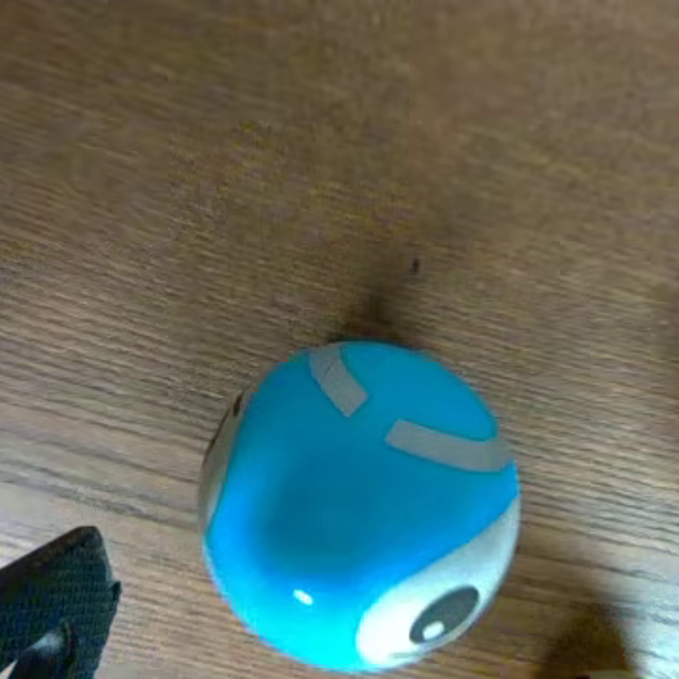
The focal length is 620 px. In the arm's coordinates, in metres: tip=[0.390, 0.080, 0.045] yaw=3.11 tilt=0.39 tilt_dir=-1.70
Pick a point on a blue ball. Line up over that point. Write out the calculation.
Blue ball: pixel (361, 474)
Where the gripper would land: (405, 557)
Offset right in the picture ≈ -0.006 m
Offset up in the picture ≈ 0.013 m
Picture right, in the arm's axes = (cos(yaw), sin(yaw)) = (cos(3.11), sin(3.11)) = (-1.000, 0.032)
Picture up, in the arm's axes = (-sin(yaw), cos(yaw)) = (-0.032, -1.000)
Move = offset right · picture right + offset up · picture up = -0.006 · (-1.000, 0.032) + 0.013 · (-0.032, -1.000) = (0.006, -0.013) m
Target = tip + move = (0.390, 0.080) + (0.006, -0.013) = (0.396, 0.067) m
Length of the move = √(0.006² + (-0.013)²) = 0.014 m
Already lined up (within 0.02 m)? 0.014 < 0.02, so yes
